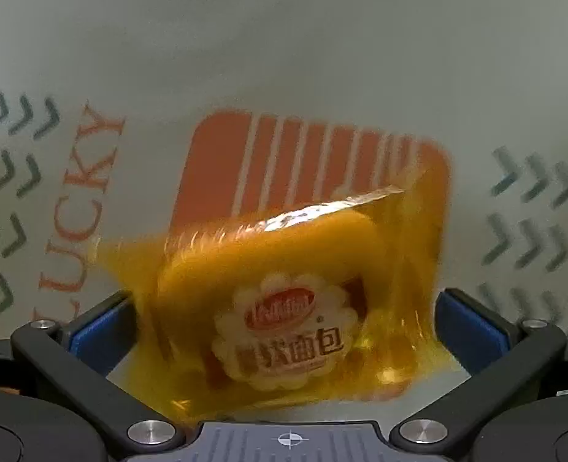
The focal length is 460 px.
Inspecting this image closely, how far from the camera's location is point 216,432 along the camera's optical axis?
0.213 ft

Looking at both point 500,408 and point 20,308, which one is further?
point 20,308

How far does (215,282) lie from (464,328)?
0.229ft

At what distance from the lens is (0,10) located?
0.178 metres

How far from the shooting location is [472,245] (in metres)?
0.168

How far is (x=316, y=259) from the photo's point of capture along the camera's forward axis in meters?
0.125

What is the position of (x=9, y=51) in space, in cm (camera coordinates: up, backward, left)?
(8.2, -17.6, 13.0)

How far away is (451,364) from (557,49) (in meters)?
0.152

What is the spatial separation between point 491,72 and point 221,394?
166mm

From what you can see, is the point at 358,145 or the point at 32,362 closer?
the point at 32,362

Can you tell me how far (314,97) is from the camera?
6.85 inches

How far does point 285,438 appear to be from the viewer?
0.209ft

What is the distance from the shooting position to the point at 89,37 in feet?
0.579

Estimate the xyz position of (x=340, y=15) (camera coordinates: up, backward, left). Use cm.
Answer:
(9.1, -17.8, -2.4)

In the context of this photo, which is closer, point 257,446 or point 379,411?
point 257,446

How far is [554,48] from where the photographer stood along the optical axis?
178 mm

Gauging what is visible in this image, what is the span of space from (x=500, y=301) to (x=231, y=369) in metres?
0.108
